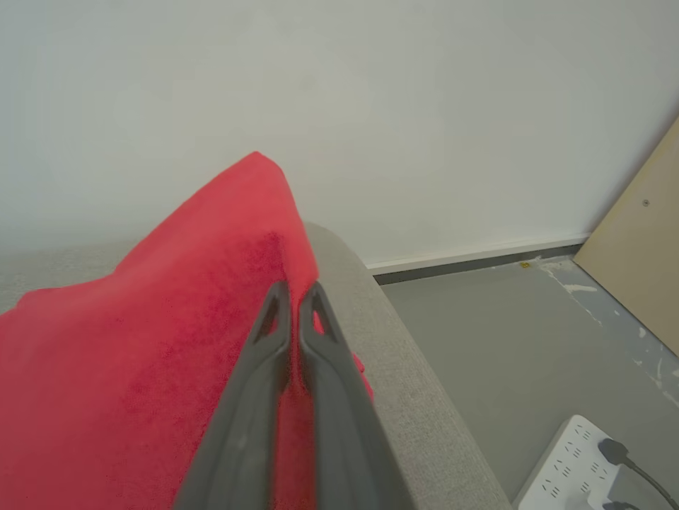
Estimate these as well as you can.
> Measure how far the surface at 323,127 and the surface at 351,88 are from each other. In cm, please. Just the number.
5.5
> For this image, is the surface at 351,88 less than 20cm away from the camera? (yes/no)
no
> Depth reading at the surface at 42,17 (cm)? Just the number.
30.3
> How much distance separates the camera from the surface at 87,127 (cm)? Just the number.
37.7
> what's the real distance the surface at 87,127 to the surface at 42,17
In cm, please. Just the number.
10.7
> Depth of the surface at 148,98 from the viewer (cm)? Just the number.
38.0
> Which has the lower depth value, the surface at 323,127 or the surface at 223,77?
surface at 223,77
